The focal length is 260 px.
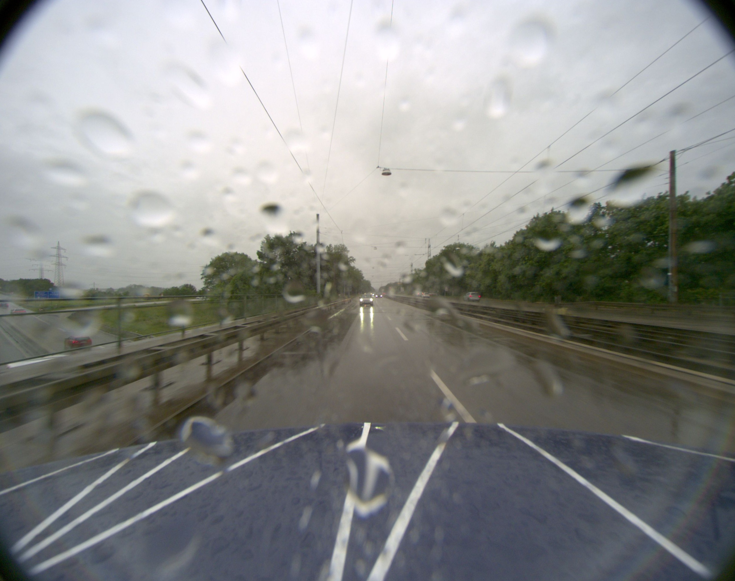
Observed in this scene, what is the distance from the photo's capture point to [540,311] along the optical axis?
16.8 meters

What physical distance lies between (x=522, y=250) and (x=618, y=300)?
56.9ft

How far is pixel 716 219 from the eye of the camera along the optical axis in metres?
17.8

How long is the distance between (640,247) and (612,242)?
511 centimetres

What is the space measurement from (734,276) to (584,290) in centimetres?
1070

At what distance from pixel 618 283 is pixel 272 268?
3933 centimetres

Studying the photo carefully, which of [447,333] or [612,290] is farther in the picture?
[612,290]

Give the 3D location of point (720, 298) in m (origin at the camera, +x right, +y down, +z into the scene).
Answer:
(26.54, 0.41, 19.45)

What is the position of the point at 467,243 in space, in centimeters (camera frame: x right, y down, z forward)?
(2882, -1445, 7539)

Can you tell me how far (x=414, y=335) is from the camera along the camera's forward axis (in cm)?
897

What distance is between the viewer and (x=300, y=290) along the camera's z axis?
115 feet

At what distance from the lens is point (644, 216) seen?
24.2 meters

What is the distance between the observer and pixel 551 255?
113 feet

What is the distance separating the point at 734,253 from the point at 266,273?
42.9 m

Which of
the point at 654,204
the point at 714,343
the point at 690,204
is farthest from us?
the point at 654,204

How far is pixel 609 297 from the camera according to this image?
24.9 m

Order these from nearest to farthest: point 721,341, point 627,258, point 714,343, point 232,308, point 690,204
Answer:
1. point 714,343
2. point 721,341
3. point 232,308
4. point 690,204
5. point 627,258

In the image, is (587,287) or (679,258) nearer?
(679,258)

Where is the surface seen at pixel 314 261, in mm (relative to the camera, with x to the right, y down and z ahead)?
(-9476, -5524, 45124)

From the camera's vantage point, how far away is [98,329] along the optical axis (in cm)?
635

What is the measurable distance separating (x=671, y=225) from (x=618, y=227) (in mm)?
5736

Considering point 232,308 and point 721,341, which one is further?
point 232,308

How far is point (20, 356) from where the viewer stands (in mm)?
4952
